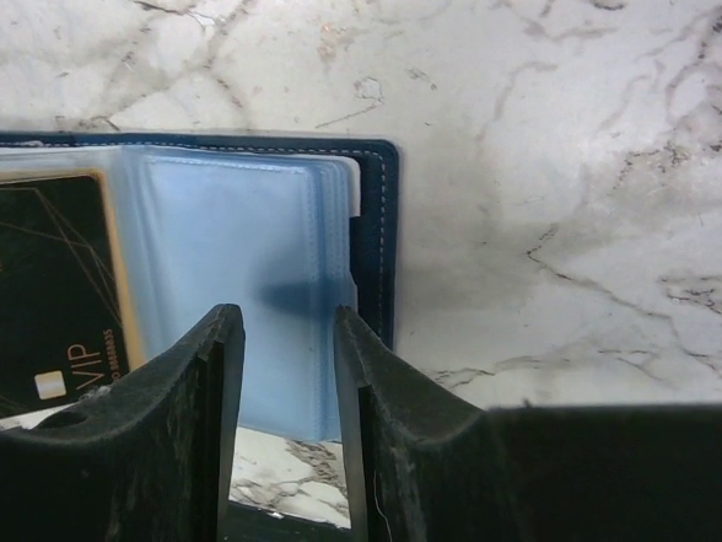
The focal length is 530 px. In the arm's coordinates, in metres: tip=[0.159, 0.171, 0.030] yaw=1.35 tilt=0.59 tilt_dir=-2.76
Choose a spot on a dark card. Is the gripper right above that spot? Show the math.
Dark card: pixel (14, 240)
Going straight down, the gripper lands at: (301, 299)
Offset right in the picture ≈ -0.083 m
Offset up in the picture ≈ 0.017 m
Picture right, in the arm's axes = (cos(yaw), sin(yaw)) = (cos(1.35), sin(1.35)) = (0.219, 0.976)
Picture up, in the arm's axes = (-sin(yaw), cos(yaw)) = (-0.976, 0.219)
Move = offset right × picture right + offset up × picture up = -0.083 × (0.219, 0.976) + 0.017 × (-0.976, 0.219) = (-0.035, -0.077) m
Target = tip + move = (0.159, 0.171) + (-0.035, -0.077) = (0.124, 0.094) m
Length of the move = √((-0.035)² + (-0.077)²) = 0.085 m
Lined up (within 0.02 m)? 0.085 ≥ 0.02, so no
